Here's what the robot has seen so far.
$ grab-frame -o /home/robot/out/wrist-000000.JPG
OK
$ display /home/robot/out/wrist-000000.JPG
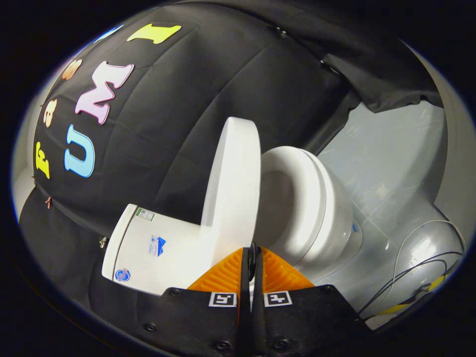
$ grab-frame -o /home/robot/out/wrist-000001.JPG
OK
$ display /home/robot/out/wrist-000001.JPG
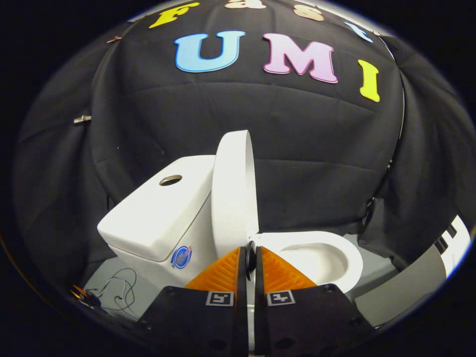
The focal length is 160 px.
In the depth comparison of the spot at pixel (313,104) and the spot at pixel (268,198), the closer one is the spot at pixel (313,104).
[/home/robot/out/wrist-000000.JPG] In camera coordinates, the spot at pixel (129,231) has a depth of 435mm.
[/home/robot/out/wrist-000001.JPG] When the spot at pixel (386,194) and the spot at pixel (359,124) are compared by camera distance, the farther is the spot at pixel (386,194).
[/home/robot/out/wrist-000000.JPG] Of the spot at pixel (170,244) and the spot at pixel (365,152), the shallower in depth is the spot at pixel (170,244).
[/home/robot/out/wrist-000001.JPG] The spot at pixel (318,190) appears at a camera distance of 827mm.
